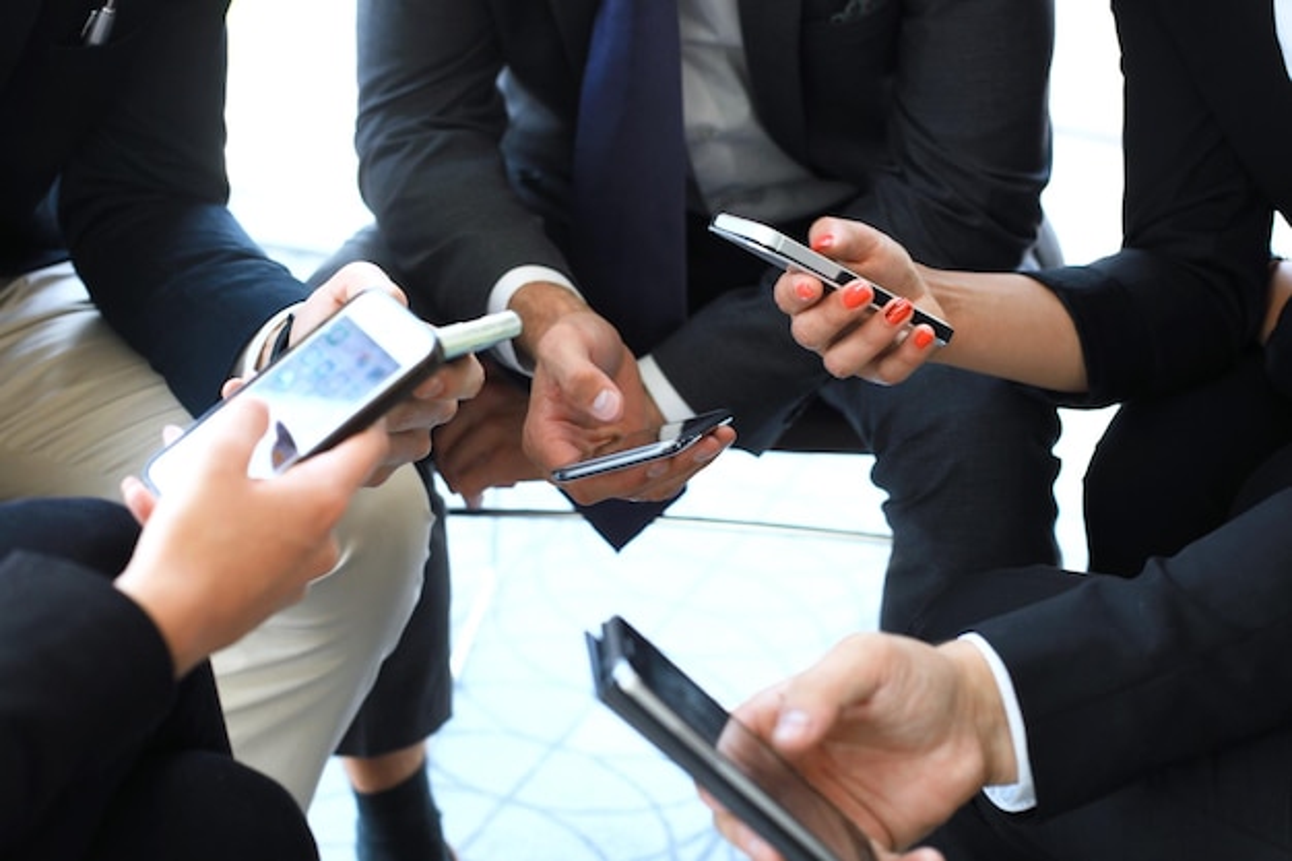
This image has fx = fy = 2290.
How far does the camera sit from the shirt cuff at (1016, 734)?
Looks like 923 mm.

